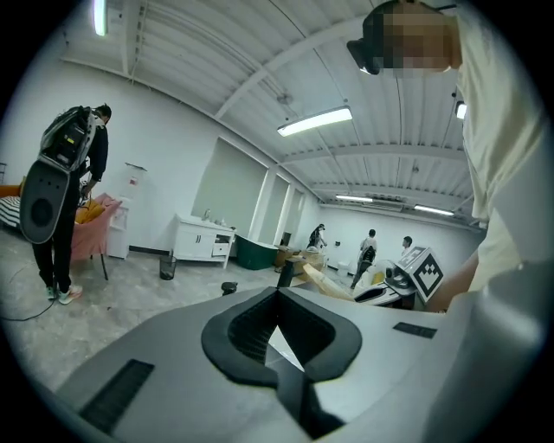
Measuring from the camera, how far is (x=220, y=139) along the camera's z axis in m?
2.420

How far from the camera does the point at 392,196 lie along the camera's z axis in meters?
3.413

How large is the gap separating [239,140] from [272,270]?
3311mm

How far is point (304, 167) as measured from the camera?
3.713 meters

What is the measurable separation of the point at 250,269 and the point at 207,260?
40.42 inches

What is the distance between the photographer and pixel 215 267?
232.1 centimetres

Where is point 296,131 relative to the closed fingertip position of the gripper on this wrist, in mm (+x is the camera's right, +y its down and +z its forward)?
(298, -1503, 1741)

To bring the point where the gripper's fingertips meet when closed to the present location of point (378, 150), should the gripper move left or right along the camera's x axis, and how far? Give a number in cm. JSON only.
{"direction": "right", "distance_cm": 181.3}

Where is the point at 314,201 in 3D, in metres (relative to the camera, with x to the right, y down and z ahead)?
(1.547, -0.840, 5.267)

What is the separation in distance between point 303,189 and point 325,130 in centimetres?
278.7

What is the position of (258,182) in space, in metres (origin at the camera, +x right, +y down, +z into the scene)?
(-0.524, -1.049, 3.449)

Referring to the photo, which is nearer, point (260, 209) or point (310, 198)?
point (260, 209)

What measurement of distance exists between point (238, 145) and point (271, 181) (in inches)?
52.27

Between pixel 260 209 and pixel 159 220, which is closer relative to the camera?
pixel 159 220

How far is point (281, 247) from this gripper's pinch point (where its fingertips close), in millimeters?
3787

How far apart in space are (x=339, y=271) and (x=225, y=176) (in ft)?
15.663

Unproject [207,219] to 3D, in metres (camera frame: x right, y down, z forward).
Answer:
(-1.436, -0.039, 2.469)

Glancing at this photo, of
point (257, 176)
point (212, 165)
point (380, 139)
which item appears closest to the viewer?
point (380, 139)

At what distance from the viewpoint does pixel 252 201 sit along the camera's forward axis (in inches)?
134.62

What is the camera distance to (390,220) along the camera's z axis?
3.766 meters

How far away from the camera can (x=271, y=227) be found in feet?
13.486

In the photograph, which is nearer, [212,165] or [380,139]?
[380,139]

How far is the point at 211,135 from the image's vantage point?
223.9cm

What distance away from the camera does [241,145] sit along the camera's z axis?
2.787m

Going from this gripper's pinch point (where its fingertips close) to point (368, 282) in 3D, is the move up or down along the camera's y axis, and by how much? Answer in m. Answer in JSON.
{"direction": "down", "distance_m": 1.040}

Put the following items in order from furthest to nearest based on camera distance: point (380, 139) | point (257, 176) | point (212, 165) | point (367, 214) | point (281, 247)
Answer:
point (367, 214)
point (281, 247)
point (257, 176)
point (212, 165)
point (380, 139)

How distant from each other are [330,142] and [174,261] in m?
3.445
